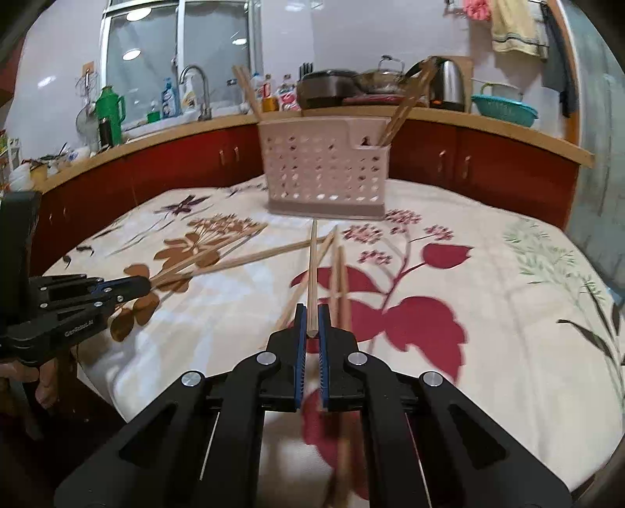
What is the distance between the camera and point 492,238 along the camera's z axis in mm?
283

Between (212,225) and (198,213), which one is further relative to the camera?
(198,213)

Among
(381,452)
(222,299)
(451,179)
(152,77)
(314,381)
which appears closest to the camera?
(381,452)

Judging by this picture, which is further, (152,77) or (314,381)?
(152,77)

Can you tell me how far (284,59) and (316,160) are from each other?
63.10 inches

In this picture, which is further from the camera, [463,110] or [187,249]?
[463,110]

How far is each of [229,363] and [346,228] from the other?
0.232 metres

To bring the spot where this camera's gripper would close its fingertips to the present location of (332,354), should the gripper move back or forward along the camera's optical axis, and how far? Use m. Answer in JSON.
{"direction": "back", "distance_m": 0.045}

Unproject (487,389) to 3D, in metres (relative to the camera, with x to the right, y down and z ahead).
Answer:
(0.121, 0.095, 0.114)

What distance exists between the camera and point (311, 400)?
130 millimetres

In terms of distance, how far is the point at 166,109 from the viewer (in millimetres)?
1020

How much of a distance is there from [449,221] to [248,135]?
2.810ft

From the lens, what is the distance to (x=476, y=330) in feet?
0.522

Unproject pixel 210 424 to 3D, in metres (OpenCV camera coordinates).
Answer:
(-0.034, 0.058, 0.060)

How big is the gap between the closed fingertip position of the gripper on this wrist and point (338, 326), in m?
0.058

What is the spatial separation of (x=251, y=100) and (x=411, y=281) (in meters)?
0.316

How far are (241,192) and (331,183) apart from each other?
9.90 inches

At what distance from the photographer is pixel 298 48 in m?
1.317

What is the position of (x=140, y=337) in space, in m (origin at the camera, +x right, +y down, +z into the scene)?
(-0.159, 0.079, 0.169)

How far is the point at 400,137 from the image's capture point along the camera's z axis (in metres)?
0.683

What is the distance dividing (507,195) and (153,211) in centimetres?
90.1

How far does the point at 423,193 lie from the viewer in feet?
1.550

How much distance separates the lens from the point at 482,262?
0.777ft

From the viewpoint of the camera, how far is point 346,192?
1.083 ft

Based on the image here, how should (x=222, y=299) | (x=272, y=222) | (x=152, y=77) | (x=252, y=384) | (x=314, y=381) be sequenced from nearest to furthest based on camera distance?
(x=252, y=384) → (x=314, y=381) → (x=222, y=299) → (x=272, y=222) → (x=152, y=77)

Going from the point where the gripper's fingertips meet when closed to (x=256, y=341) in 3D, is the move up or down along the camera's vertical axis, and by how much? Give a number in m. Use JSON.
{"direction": "down", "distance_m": 0.032}

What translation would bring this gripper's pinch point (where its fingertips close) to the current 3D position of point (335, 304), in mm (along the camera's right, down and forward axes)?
(18, 8, 68)
